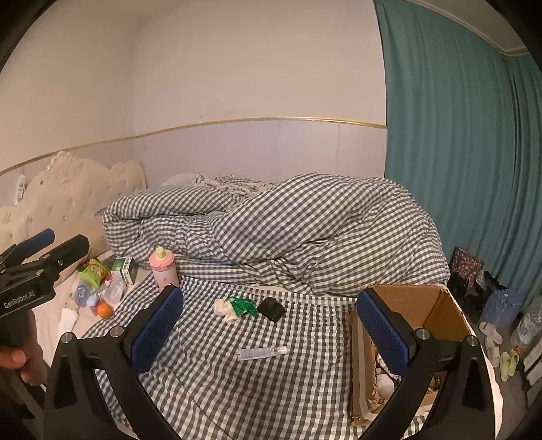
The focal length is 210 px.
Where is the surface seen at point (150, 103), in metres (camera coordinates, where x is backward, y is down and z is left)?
(-1.357, -1.070, 1.047)

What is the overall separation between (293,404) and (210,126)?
1.585 metres

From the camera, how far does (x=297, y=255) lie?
1.941 feet

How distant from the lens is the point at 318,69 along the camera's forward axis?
1054 millimetres

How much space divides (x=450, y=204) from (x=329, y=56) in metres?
1.455

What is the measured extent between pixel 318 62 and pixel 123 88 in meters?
1.668

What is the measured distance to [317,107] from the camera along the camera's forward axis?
116.6 cm

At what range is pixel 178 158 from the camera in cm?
149.4

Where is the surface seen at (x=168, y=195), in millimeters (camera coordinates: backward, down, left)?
(-703, -118, 377)

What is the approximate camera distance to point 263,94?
119.9cm

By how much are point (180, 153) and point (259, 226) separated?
1264 mm

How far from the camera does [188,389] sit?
1.020 ft

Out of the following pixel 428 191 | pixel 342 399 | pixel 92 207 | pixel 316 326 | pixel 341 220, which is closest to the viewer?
pixel 342 399

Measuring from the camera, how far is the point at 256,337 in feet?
1.532

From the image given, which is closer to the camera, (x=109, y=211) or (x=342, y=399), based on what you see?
(x=342, y=399)

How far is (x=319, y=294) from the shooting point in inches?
23.66

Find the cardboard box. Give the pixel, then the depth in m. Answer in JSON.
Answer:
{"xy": [411, 306], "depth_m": 0.397}

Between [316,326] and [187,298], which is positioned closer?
[316,326]
